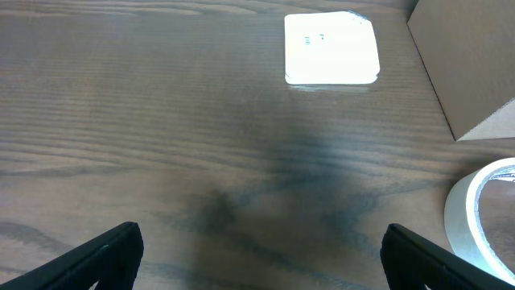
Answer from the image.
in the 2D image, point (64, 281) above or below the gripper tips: below
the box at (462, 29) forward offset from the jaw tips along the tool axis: 13.2cm
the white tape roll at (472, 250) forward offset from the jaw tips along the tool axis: 3.7cm
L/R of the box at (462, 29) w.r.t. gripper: right
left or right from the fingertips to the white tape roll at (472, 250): right
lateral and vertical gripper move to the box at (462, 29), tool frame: right by 14.5cm / up by 6.5cm
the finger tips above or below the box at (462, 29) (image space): below
